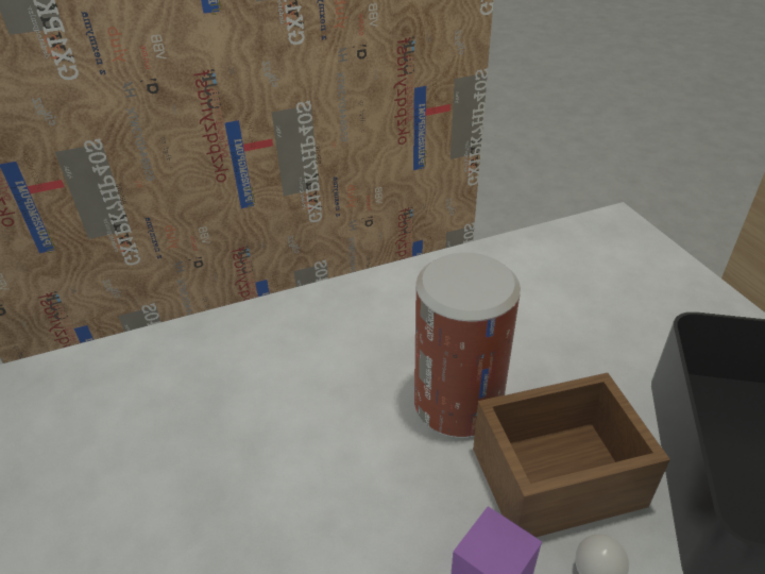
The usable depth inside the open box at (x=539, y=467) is 45 mm.
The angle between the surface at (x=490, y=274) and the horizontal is 0°.
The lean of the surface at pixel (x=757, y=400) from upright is 90°.
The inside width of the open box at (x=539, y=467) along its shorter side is 59 mm.
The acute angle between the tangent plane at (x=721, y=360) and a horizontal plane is 90°.
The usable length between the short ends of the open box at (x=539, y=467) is 80 mm.
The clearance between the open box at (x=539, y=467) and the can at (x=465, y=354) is 7 mm.
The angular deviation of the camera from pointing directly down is 50°.
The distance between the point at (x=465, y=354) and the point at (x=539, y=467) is 101 mm.
